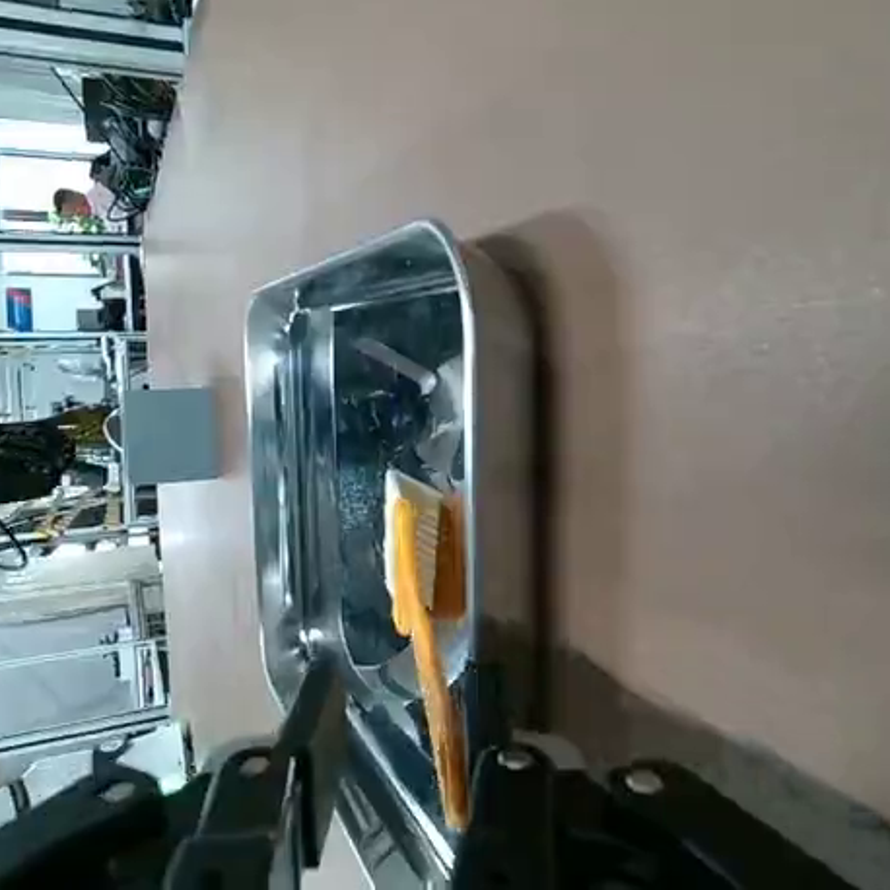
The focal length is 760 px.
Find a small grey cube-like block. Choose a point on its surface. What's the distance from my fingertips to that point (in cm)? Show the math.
Where the fingertips would meet: at (406, 690), depth ≈ 15.6 cm
Small grey cube-like block: at (170, 432), depth ≈ 71.0 cm
Forward = object depth − fingertip depth = 71.0 − 15.6 = 55.4 cm
Right of the fingertips ≈ -25.4 cm
Down from the fingertips ≈ -4.9 cm
Total distance = √(forward² + right² + down²) = √(55.4² + (-25.4)² + (-4.9)²) = 61.1 cm
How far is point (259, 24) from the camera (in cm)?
44.6
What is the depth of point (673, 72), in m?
0.13
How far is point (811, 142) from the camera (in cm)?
10.4
